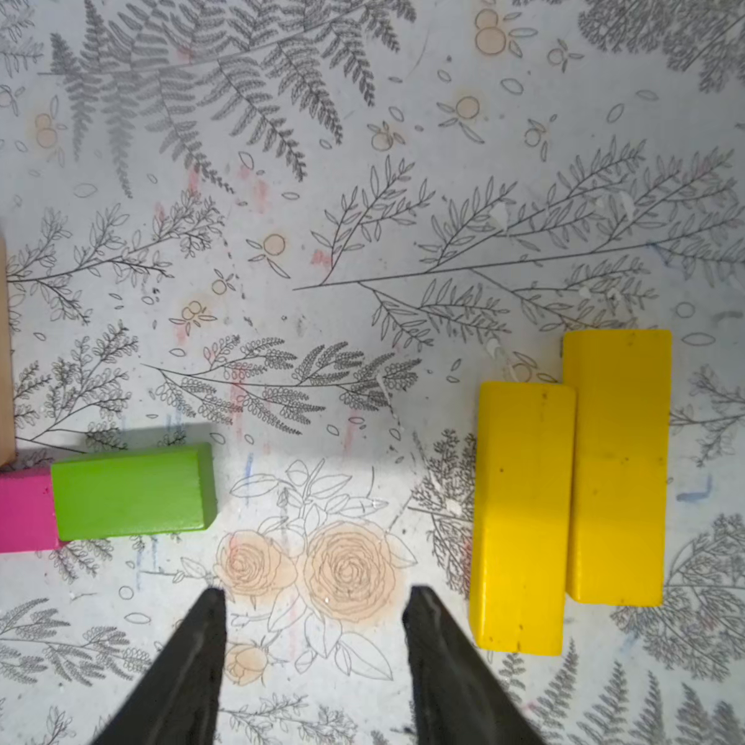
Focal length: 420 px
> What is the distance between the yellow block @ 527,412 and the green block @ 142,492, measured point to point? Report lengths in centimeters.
14.6 cm
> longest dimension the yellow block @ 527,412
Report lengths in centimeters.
9.1 cm
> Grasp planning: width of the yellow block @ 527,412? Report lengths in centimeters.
3.2 cm
